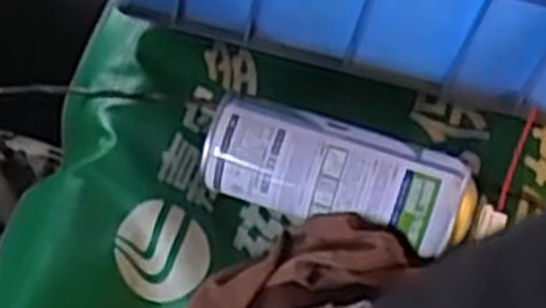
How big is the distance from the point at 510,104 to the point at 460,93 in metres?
0.035

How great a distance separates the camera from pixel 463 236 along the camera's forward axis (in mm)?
618

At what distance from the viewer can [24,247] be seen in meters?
0.603

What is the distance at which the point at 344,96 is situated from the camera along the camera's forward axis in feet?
2.278

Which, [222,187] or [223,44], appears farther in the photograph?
[223,44]

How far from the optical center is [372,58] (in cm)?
68.6

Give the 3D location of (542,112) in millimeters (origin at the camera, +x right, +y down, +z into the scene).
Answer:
(183, -28, 693)

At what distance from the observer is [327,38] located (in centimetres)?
67.9

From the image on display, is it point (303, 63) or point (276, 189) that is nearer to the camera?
point (276, 189)

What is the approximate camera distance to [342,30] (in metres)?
0.670

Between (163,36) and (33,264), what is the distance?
190mm

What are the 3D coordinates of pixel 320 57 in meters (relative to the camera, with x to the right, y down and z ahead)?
(0.033, -0.066, 0.690)

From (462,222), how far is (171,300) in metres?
0.183

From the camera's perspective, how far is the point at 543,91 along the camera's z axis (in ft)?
2.230

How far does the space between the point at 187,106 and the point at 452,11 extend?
0.594ft

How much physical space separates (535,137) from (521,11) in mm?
109

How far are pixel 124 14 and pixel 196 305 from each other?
21.6 cm

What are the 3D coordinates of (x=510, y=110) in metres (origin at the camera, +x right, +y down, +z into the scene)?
(0.162, -0.029, 0.693)

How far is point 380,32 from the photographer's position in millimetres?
665

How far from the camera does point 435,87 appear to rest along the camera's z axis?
2.259 ft

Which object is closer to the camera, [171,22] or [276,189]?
[276,189]
